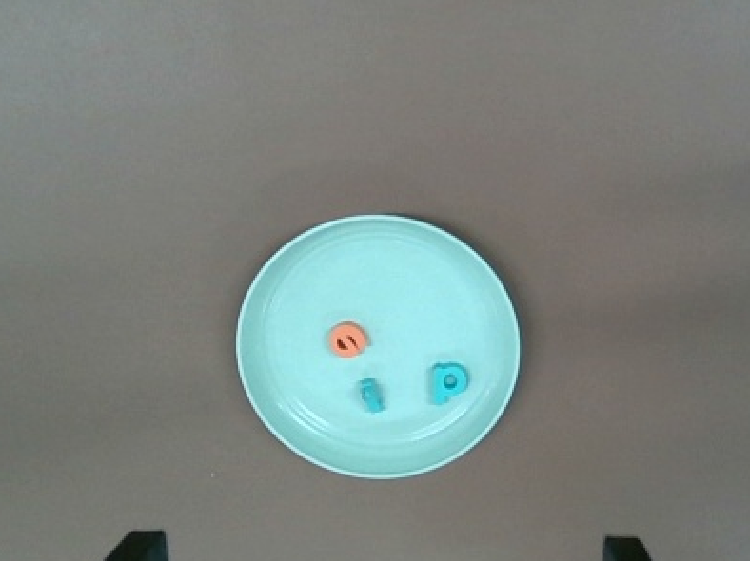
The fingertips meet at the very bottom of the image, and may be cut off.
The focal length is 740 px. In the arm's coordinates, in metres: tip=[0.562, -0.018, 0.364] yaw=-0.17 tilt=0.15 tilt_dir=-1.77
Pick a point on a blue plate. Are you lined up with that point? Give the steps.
Blue plate: at (394, 409)
Spot straight below the gripper: (421, 238)
Offset right in the picture ~ -0.023 m
Offset up in the picture ~ -0.133 m
Picture right, in the arm's axes = (cos(yaw), sin(yaw)) = (cos(-0.17), sin(-0.17)) = (0.986, -0.169)
Picture up, in the arm's axes = (-sin(yaw), cos(yaw)) = (0.169, 0.986)
Move = offset right * picture right + offset up * picture up = -0.023 * (0.986, -0.169) + (-0.133) * (0.169, 0.986) = (-0.045, -0.127) m
New position = tip + move = (0.562, -0.018) + (-0.045, -0.127) = (0.517, -0.145) m
Length of the move = sqrt((-0.045)**2 + (-0.127)**2) = 0.135 m
Lined up (within 0.02 m)? 0.135 >= 0.02, so no
